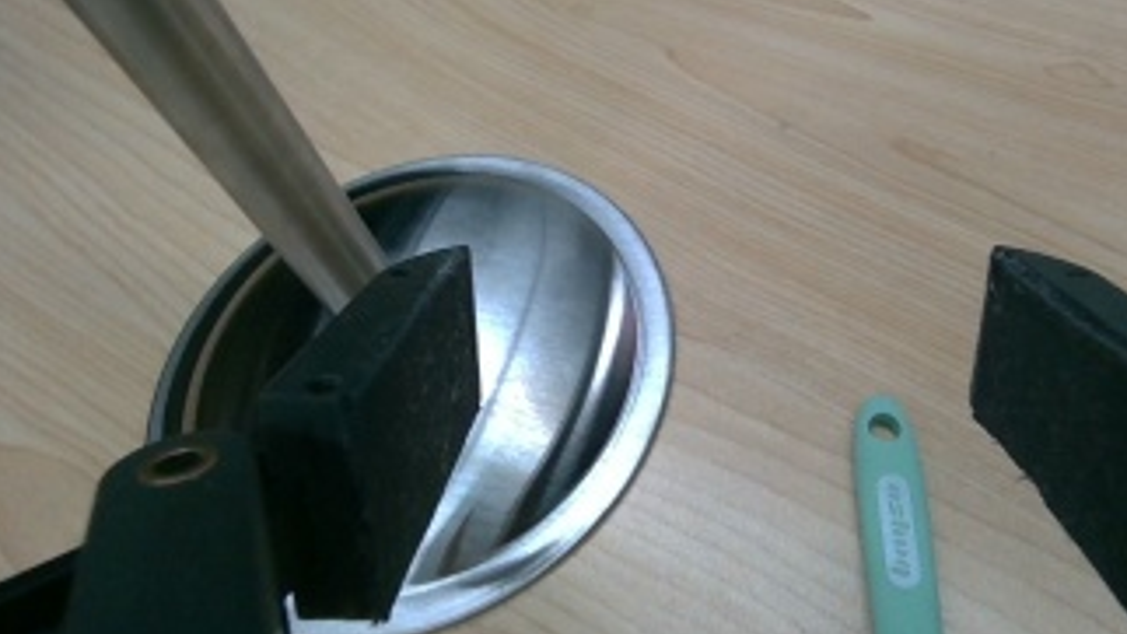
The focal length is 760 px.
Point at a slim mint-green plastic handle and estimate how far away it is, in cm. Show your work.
Pixel: (890, 464)
Edges: (864, 535), (930, 527)
Size in the image = √((930 - 864)² + (535 - 527)²) = 66 px
Real size ≈ 1.4 cm
Depth = focal length · real size / size in the image = 760 · 1.4 / 66 = 16.1 cm
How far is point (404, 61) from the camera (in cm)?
29.4
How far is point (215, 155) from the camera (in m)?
0.139
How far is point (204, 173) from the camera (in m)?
0.269
